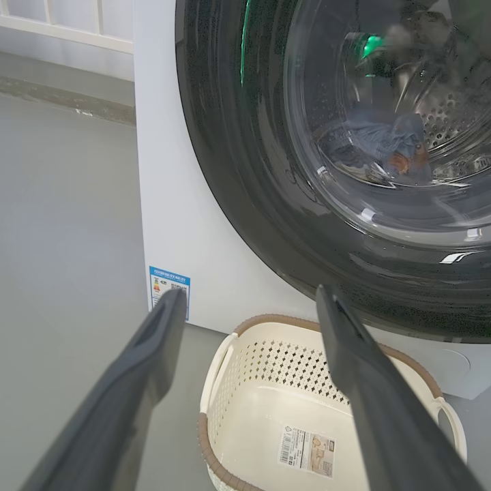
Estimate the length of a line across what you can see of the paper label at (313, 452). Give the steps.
Real size ≈ 7.4 cm
Edge pixels: (280, 443), (334, 458)
Size in the image = √((334 − 280)² + (458 − 443)²) = 56 px
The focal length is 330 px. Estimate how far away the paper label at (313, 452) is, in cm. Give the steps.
Depth = focal length × real size ÷ size in the image = 330 × 7.4 ÷ 56 = 43.6 cm
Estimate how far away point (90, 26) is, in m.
1.015
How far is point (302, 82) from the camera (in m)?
0.305
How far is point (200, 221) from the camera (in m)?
0.402
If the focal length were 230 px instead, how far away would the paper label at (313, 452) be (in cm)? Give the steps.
Depth = focal length × real size ÷ size in the image = 230 × 7.4 ÷ 56 = 30.4 cm
